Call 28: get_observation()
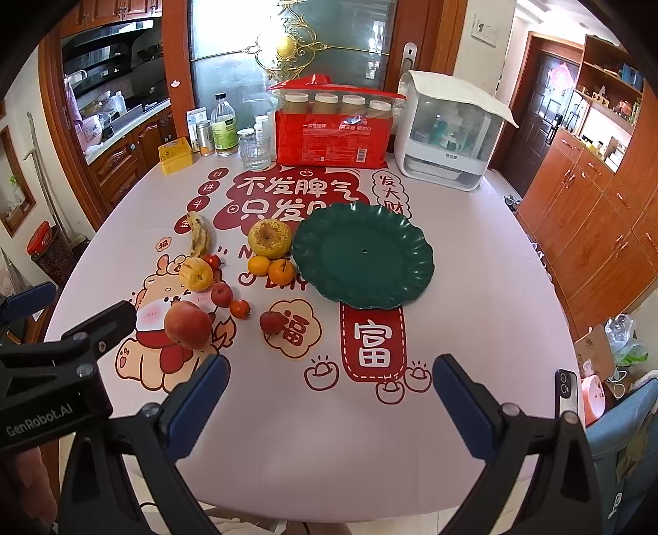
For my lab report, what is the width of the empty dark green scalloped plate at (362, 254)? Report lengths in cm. 23.6 centimeters.
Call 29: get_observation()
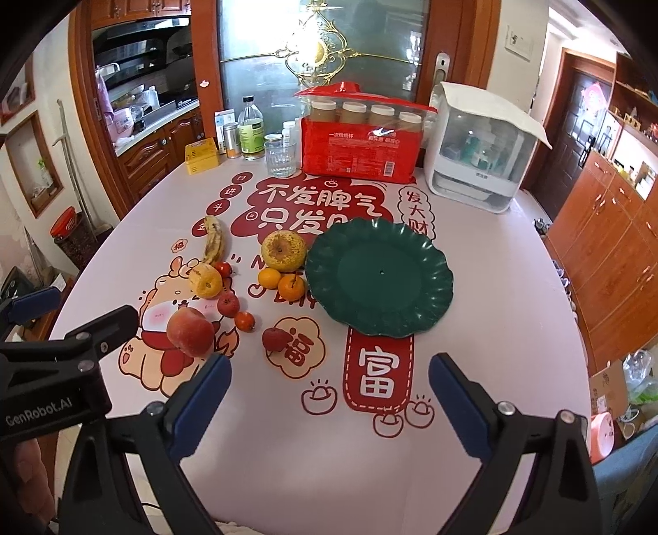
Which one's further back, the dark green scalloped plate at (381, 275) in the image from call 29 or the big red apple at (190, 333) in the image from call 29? The dark green scalloped plate.
